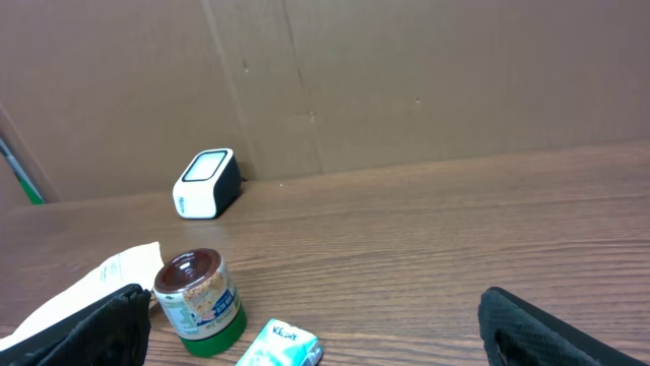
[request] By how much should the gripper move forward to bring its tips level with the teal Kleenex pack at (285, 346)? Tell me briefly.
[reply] 12.3 centimetres.
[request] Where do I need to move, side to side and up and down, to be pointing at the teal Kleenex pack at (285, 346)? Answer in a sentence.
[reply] You'd go 3.1 centimetres to the left and 17.1 centimetres down.
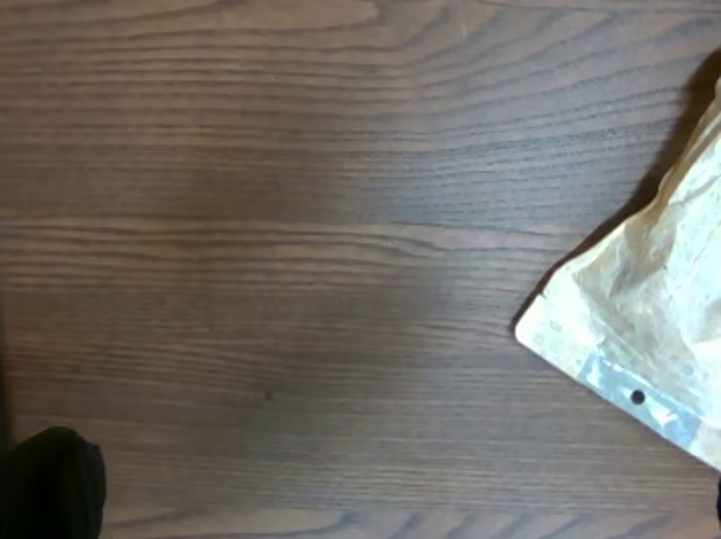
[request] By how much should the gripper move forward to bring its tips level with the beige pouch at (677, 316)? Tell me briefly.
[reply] 20.9 centimetres.
